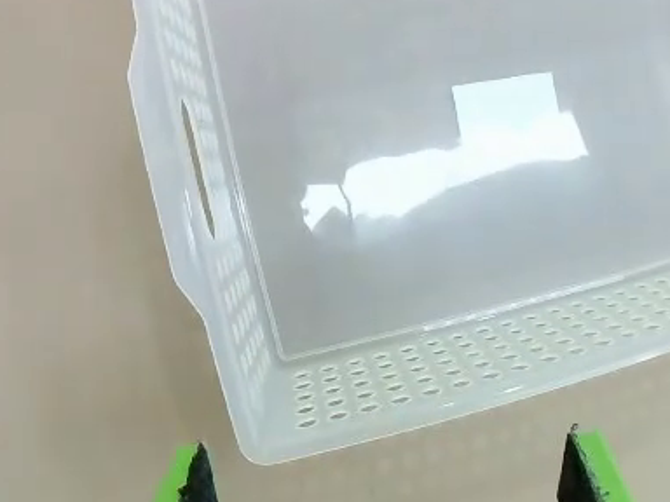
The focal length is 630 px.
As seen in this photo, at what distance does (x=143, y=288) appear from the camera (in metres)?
0.277

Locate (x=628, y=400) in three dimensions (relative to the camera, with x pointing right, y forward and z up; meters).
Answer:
(0.154, 0.302, -0.079)

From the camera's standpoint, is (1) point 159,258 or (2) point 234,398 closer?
(2) point 234,398

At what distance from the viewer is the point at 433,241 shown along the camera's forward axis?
0.283 meters

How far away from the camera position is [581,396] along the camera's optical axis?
300mm

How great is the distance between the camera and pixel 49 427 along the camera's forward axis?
0.926 feet

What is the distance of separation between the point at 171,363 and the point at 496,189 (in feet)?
0.555

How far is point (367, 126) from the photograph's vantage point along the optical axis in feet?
0.901

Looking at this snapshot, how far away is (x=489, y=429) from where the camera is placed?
29.8 cm

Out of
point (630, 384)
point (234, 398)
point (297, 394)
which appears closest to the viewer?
point (234, 398)

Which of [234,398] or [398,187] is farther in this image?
[398,187]

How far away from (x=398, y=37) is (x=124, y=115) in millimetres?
127

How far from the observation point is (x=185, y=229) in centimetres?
20.3

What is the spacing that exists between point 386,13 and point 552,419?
0.213 m

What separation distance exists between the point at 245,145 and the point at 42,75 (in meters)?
0.102

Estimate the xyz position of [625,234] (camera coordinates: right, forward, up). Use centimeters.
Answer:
(14.3, 29.0, 0.9)

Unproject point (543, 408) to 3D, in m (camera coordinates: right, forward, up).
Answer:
(0.104, 0.299, -0.079)

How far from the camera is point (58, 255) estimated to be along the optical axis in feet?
0.895

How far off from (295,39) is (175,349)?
0.490ft

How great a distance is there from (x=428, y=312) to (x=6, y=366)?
0.206 m

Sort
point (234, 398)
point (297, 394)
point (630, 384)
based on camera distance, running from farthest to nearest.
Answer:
point (630, 384), point (297, 394), point (234, 398)

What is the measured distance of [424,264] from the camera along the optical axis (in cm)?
28.4
